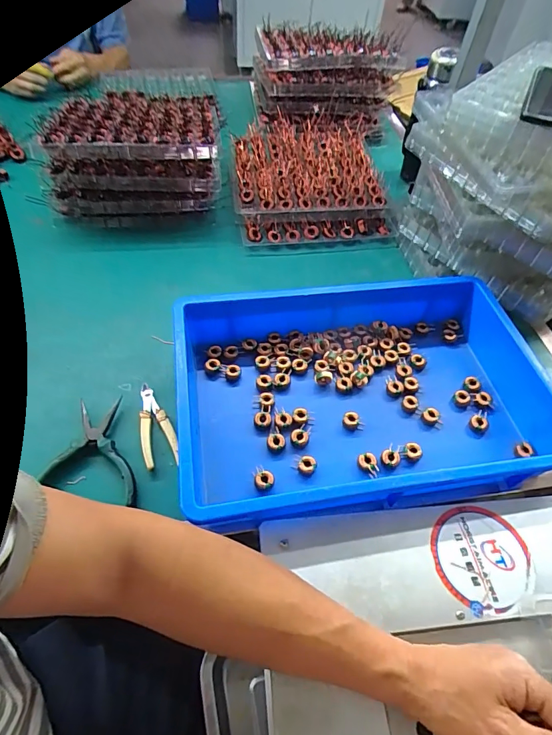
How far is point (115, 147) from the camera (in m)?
0.68
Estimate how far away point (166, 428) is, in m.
0.51
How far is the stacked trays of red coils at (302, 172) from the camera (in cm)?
83.6
